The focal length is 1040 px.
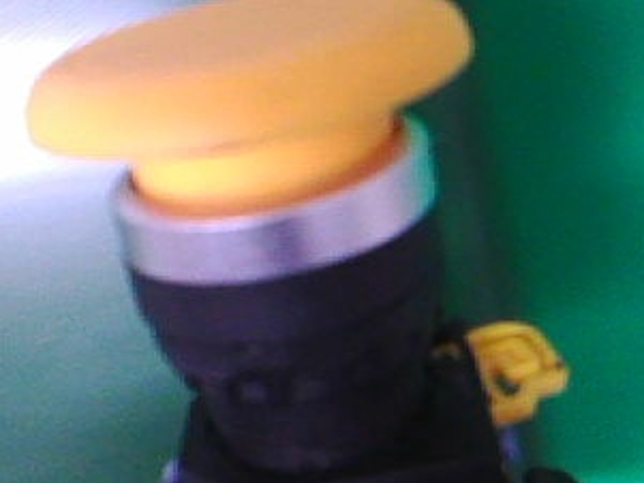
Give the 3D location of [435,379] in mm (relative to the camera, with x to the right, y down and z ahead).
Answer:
(12, 14, 109)

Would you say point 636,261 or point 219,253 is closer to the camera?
point 219,253

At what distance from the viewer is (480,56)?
0.165 meters

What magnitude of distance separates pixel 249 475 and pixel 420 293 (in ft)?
0.077

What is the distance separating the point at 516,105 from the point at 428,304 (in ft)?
0.251

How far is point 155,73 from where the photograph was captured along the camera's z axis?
8.5 cm

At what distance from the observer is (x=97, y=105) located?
0.085 meters

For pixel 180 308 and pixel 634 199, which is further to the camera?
pixel 634 199

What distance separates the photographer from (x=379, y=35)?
89mm

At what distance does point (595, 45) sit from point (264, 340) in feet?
0.319

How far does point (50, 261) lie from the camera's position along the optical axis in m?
0.160

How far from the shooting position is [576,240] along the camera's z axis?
17.2cm

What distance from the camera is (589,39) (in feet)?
0.542

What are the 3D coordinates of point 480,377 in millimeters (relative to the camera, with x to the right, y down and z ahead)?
(17, 14, 109)

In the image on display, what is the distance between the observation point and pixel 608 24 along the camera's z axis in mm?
165

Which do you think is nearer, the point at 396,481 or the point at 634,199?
the point at 396,481

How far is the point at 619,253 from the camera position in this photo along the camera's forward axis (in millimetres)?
173

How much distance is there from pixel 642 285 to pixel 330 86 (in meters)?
0.105

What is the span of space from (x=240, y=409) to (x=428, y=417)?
0.020 metres

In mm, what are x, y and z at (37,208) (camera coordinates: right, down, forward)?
(-42, -5, 158)

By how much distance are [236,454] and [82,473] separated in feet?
0.254
